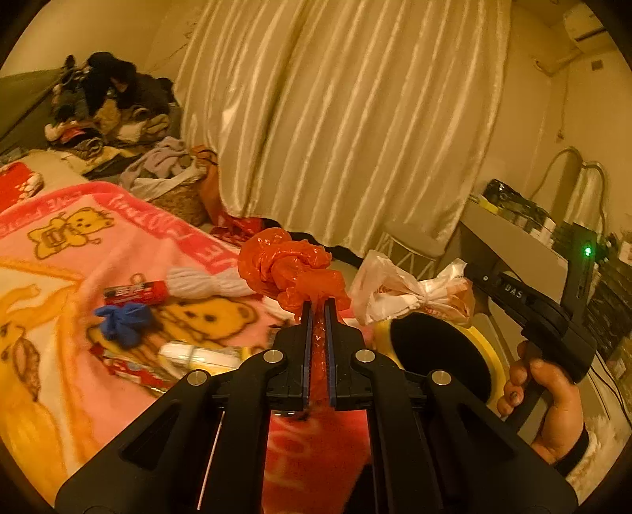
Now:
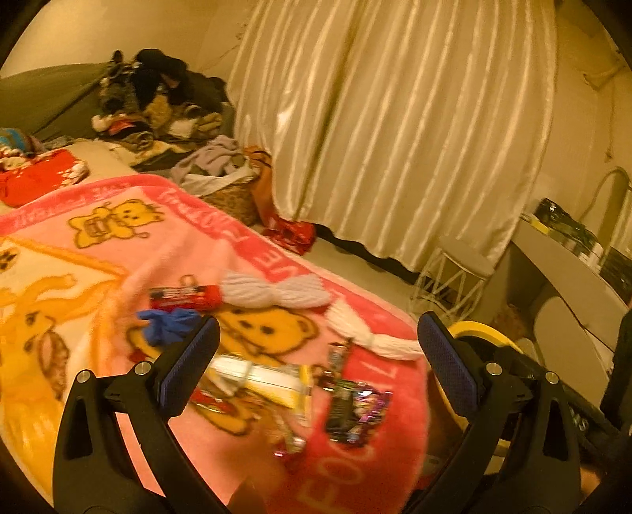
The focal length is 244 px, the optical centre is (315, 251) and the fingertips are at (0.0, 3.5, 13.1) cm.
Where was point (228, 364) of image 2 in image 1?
[174, 349]
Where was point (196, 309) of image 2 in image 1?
[145, 303]
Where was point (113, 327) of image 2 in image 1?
[75, 327]
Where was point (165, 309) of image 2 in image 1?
[117, 304]
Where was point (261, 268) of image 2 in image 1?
[203, 262]
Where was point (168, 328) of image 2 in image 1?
[121, 321]
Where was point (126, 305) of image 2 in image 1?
[84, 306]
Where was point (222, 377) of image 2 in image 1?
[171, 362]
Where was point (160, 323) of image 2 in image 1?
[113, 317]
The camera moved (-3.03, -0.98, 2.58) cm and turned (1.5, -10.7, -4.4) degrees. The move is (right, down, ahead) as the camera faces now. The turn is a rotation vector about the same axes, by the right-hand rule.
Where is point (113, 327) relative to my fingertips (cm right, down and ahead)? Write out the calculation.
In image 1: (75, 327)
Lens distortion: too large to triangulate
Estimated depth ~ 17.5 cm
Right of the camera ~ -20.7 cm
Down from the camera ~ 7.8 cm
Offset = (right, down, depth) - fingertips = (-20.7, 7.8, 17.5) - (0.0, 3.5, 13.1) = (-20.7, 4.3, 4.4) cm
If I closed now, would that point be between the fingertips? no
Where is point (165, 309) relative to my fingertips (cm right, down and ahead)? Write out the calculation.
In image 1: (117, 304)
Lens distortion: too large to triangulate
Estimated depth ~ 22.8 cm
Right of the camera ~ -16.7 cm
Down from the camera ~ 6.5 cm
Offset = (right, down, depth) - fingertips = (-16.7, 6.5, 22.8) - (0.0, 3.5, 13.1) = (-16.7, 3.0, 9.7) cm
If I closed now, would that point be between the fingertips? no
